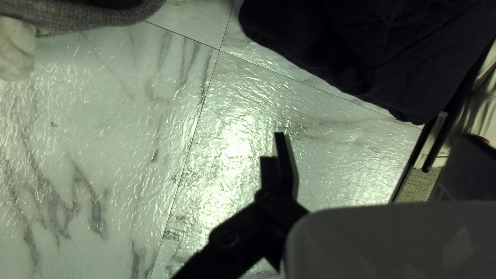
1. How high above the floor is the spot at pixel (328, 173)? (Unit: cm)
0.0 centimetres
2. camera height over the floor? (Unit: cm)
25.2 centimetres
